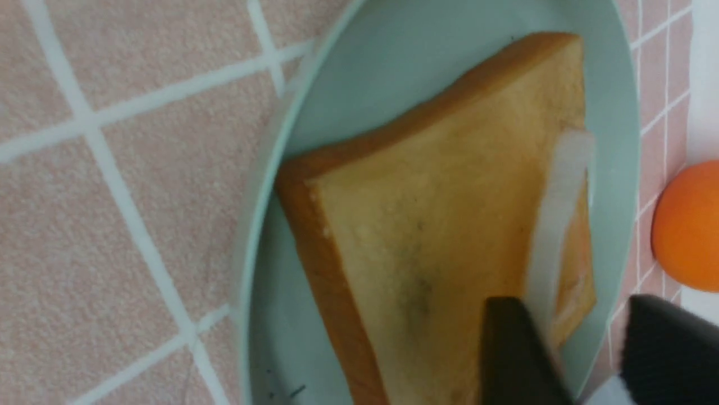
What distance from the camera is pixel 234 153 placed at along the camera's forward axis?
11.9 cm

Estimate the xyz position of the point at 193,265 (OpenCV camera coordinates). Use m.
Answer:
(-0.038, 0.014, 0.118)

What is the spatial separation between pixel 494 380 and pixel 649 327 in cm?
4.6

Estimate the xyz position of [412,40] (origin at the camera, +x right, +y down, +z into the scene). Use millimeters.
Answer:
(14, -44, 137)

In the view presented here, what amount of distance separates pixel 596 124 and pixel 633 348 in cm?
13.0

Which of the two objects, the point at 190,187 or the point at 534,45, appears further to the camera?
the point at 534,45

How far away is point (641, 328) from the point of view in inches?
4.30

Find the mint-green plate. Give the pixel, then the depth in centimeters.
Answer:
(393, 72), 13.5 centimeters

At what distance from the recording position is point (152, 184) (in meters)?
0.108

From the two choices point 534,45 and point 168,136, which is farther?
point 534,45

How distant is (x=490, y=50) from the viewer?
160 mm

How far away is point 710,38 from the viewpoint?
32.4 centimetres

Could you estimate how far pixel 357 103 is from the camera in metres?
0.130

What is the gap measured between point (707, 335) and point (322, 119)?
91 mm

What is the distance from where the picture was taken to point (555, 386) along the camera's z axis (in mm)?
78

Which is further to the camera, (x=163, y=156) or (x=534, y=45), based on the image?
(x=534, y=45)

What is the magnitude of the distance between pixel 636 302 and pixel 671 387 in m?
0.019

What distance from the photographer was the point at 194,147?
113 mm
